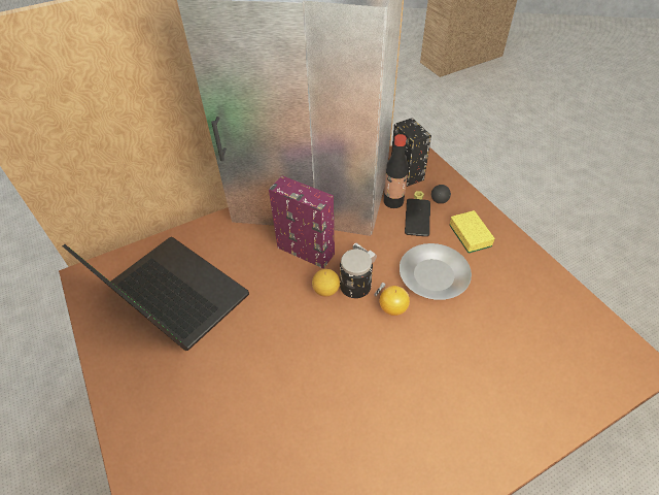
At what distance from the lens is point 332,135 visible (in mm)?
1147

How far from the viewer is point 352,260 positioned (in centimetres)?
117.9

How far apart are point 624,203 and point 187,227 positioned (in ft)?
6.618

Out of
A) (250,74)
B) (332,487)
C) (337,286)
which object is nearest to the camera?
(332,487)

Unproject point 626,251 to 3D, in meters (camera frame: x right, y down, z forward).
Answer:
(1.287, 0.016, 2.121)

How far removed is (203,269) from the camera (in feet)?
4.242

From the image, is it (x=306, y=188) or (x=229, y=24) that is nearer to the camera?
(x=229, y=24)

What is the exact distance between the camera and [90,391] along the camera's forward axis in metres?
1.089

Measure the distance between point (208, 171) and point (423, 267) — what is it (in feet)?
2.426

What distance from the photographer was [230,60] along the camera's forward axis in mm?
1031

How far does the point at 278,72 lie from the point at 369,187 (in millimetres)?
362

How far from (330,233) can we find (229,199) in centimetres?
31.2

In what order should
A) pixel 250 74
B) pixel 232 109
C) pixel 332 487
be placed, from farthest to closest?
pixel 232 109 → pixel 250 74 → pixel 332 487

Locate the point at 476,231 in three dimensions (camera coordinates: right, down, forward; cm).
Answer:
(39.9, -4.3, 133.0)

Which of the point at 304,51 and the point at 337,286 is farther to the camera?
the point at 337,286

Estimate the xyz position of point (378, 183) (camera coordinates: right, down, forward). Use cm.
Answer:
(13.0, -17.1, 130.1)

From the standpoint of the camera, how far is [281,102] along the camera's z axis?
1093 mm

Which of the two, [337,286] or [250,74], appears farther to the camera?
[337,286]

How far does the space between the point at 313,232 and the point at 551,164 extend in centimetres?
179.0

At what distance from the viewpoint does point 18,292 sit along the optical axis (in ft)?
6.703

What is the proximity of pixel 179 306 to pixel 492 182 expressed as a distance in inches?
69.13

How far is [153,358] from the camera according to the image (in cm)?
113.9

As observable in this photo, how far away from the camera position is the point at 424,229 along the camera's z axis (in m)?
1.376
